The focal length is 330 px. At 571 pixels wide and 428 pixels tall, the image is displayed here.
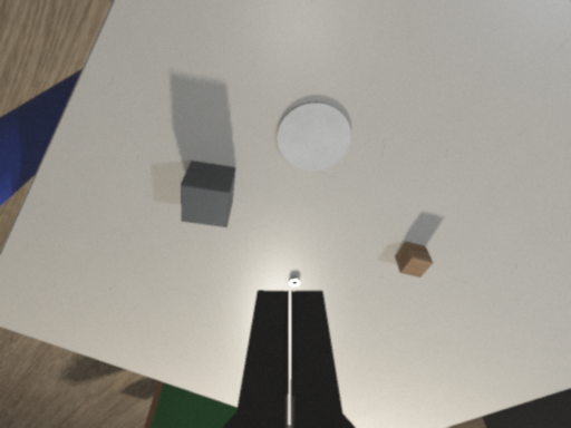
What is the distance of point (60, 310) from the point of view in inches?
24.43

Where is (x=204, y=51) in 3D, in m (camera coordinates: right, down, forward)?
(-0.082, -0.165, 0.339)

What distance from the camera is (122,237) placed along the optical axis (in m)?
0.503

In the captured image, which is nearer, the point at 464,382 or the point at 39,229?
the point at 39,229

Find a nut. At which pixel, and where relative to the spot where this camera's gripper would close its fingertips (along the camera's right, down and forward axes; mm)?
[294, 280], offset (14, 75, 435)

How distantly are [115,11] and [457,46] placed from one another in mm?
335

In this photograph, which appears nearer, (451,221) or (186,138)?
(186,138)

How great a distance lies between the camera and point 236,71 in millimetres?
351

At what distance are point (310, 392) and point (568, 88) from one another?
1.456ft

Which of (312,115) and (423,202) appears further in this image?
(423,202)

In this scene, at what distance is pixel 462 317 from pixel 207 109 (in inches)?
22.58

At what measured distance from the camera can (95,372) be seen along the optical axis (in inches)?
93.19

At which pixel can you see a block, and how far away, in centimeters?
(207,194), 38.2 centimeters

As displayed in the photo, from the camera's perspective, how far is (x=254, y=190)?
445 mm

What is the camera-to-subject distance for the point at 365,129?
390 mm

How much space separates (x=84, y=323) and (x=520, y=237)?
0.775 metres

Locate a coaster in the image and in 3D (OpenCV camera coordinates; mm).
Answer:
(313,136), at (33, -91, 392)

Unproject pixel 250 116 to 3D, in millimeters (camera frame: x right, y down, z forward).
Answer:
(-40, -111, 381)

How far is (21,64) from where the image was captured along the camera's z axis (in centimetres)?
106.6

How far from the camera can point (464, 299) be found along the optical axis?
0.588 m
